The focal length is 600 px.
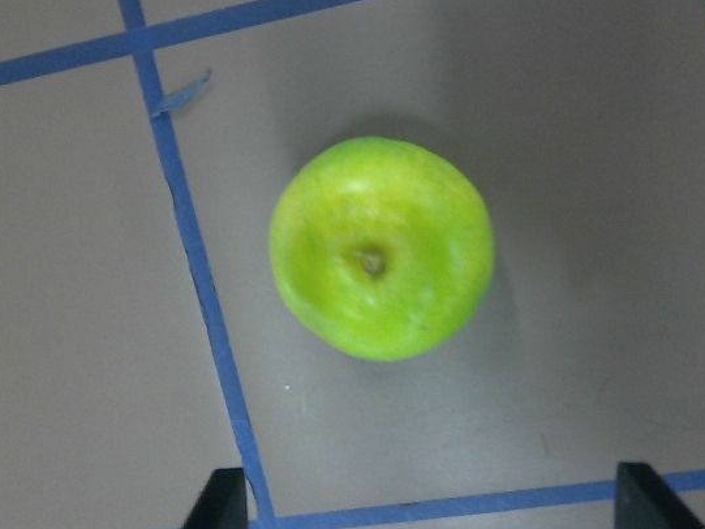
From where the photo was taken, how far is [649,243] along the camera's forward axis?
235mm

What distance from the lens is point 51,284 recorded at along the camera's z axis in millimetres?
279

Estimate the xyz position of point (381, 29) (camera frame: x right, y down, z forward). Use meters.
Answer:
(0.011, -0.091, 0.233)

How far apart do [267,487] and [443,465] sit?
0.274ft

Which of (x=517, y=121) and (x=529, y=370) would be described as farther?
(x=529, y=370)

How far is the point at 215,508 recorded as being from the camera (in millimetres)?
127

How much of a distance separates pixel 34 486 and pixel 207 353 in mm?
119

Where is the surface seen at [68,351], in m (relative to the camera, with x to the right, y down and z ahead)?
(-0.131, 0.040, 0.286)

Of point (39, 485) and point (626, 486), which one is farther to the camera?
point (39, 485)

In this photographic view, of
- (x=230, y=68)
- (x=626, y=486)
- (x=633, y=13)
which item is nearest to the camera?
(x=626, y=486)

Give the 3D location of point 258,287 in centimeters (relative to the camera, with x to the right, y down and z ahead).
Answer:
(-4.1, 1.0, 26.4)

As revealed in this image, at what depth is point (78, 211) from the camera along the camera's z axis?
0.883 ft

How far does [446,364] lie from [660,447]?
0.10 m

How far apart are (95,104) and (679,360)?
266 millimetres

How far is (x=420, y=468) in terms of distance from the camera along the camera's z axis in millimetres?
272

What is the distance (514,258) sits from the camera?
0.24m

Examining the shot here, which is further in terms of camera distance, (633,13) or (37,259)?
(37,259)

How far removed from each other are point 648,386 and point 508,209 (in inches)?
3.78

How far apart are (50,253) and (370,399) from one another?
15.7 centimetres

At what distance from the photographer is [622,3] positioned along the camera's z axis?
0.22m

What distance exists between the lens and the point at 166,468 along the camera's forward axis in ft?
0.96

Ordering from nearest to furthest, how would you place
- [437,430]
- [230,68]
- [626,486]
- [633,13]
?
[626,486] < [633,13] < [230,68] < [437,430]

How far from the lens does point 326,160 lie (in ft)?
0.76
